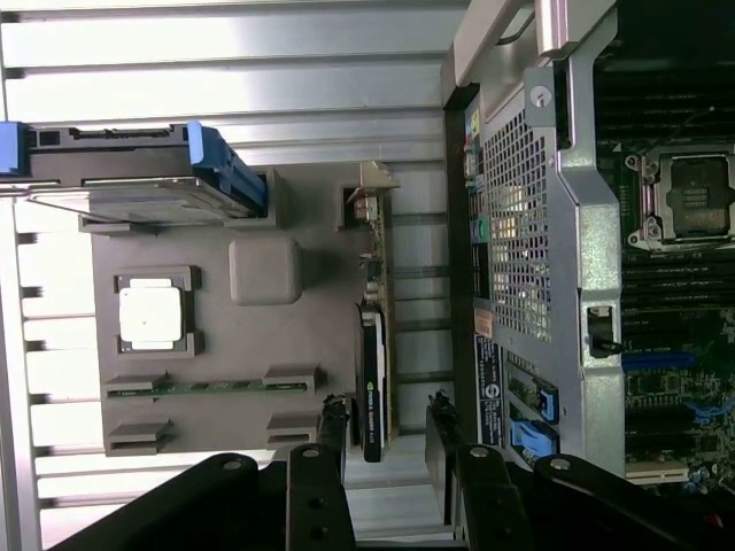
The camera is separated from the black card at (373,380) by 25.8 centimetres.
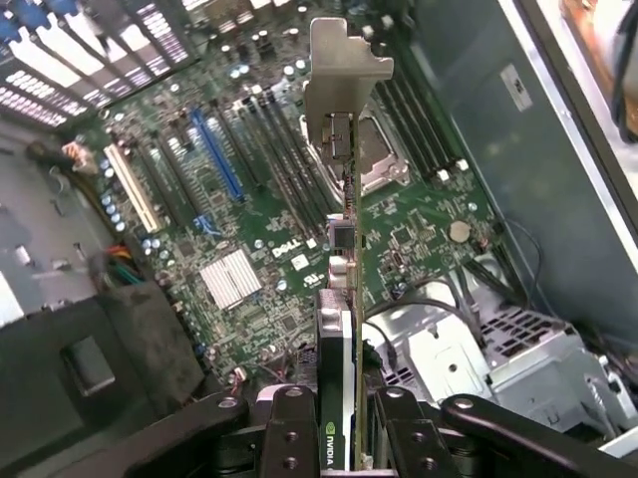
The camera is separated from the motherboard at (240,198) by 36.5 centimetres.
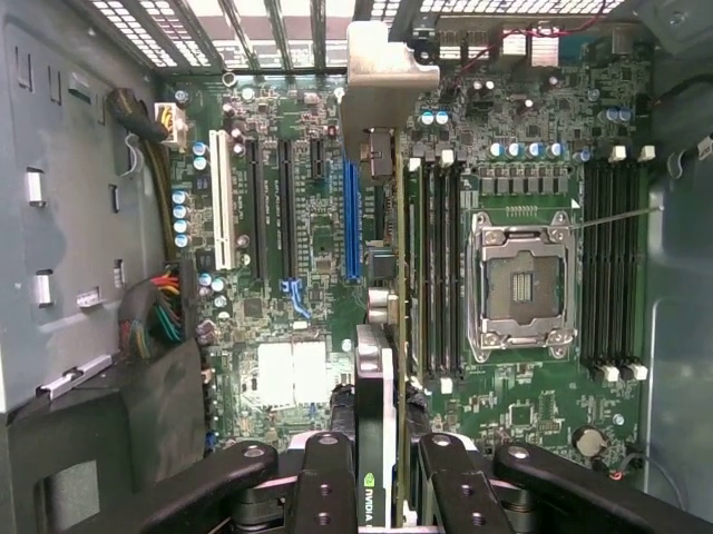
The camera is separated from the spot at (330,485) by 8.6 centimetres.
